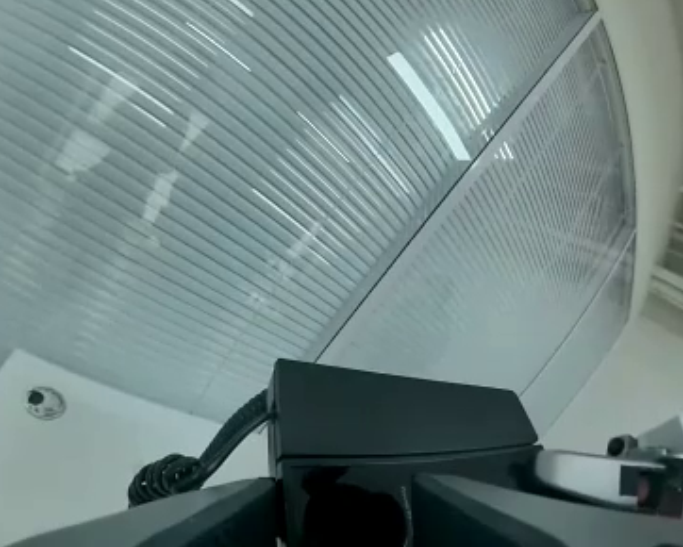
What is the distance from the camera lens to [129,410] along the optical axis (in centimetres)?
38.6

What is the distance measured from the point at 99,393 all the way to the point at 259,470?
341mm

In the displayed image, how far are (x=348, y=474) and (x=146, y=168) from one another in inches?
18.60

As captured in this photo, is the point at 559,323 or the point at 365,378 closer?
the point at 365,378

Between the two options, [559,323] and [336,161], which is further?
[559,323]

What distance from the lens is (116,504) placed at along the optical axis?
22.8 cm

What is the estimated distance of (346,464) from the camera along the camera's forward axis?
0.269ft

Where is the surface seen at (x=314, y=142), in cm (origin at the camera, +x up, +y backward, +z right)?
(21.8, -46.9, -4.4)

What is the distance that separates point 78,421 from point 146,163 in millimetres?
400

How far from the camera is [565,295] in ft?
3.299

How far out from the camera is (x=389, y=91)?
0.487m

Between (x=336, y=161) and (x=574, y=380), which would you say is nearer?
(x=336, y=161)

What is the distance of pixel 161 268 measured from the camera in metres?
0.427

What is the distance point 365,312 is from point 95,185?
52.6cm

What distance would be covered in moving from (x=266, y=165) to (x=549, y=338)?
1.286 metres

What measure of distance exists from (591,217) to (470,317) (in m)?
0.705

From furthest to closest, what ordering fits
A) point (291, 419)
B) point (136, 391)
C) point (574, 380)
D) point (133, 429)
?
1. point (574, 380)
2. point (136, 391)
3. point (133, 429)
4. point (291, 419)

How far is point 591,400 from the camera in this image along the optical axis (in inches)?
66.08

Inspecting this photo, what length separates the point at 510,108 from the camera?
23.55 inches

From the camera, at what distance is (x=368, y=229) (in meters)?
0.562

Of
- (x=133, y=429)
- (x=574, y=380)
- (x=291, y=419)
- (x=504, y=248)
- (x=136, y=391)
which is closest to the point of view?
(x=291, y=419)

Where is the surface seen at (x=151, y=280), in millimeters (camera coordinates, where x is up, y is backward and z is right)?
(1, -425, -312)

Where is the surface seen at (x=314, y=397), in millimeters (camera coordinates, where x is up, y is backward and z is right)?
(-46, -98, -10)
